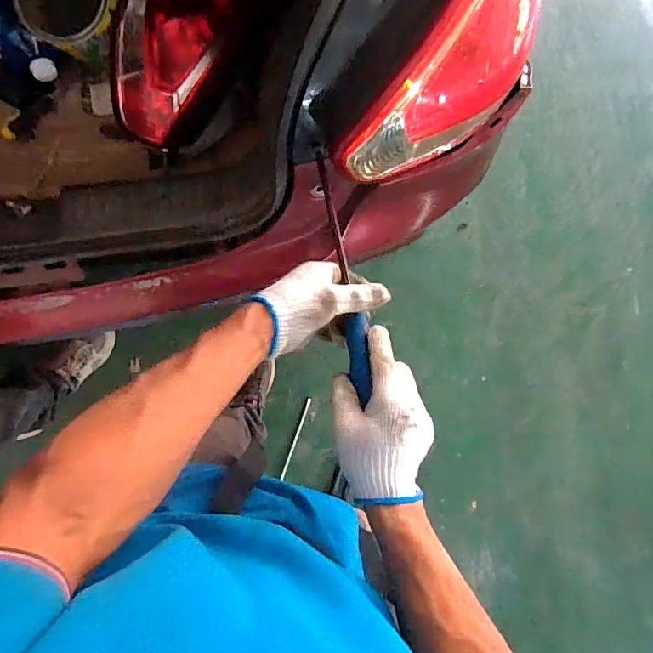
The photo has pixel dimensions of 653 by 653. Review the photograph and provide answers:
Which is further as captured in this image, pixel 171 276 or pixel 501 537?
pixel 501 537

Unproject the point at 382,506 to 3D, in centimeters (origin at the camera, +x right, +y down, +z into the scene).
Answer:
(5.1, 15.7, 44.3)

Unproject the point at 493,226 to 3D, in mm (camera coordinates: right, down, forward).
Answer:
(531, -321, 1473)

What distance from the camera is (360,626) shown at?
318 millimetres

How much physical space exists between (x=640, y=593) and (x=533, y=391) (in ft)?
2.071

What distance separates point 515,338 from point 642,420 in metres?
0.480

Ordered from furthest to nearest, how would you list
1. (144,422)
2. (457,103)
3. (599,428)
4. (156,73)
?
(599,428) → (156,73) → (457,103) → (144,422)

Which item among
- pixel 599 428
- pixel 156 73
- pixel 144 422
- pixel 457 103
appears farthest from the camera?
pixel 599 428

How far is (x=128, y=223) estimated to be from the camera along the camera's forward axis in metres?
0.745

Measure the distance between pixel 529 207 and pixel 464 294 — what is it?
366mm

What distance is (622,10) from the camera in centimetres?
152.1

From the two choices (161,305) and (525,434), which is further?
(525,434)

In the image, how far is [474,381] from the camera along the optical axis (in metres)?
1.418

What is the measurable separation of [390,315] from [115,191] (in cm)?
88.6

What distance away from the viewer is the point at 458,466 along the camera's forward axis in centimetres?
134.9

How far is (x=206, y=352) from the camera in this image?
410mm

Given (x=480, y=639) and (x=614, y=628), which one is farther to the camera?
(x=614, y=628)

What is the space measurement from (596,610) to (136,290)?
150.0cm

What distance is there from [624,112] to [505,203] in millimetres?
527

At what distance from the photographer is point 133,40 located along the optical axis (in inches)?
29.60

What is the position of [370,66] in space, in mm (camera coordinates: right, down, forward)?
(49, -291, 507)

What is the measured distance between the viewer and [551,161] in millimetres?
1513

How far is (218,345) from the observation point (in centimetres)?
41.4
